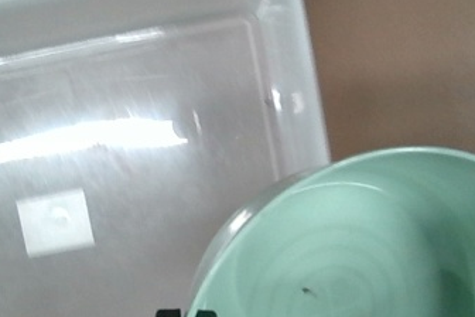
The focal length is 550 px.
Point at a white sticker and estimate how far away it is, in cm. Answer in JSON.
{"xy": [54, 220], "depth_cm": 35.6}
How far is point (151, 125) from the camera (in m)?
0.35
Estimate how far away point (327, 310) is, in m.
0.20
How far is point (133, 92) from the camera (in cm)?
35.1
